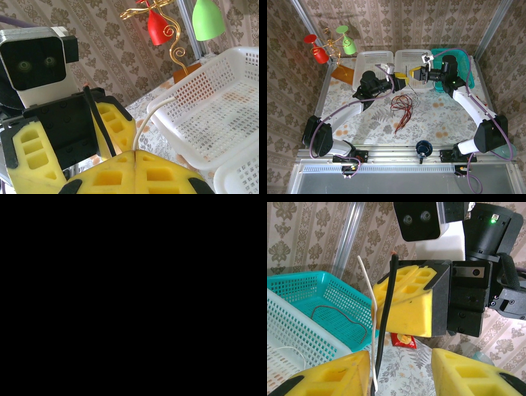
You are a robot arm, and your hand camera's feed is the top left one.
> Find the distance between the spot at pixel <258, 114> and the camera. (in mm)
419 millimetres.
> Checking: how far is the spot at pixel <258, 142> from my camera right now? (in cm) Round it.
28 centimetres.
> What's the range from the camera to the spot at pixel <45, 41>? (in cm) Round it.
13 centimetres.
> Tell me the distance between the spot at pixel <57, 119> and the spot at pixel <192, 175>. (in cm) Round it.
13 centimetres.
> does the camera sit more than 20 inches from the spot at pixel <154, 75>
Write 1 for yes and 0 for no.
1
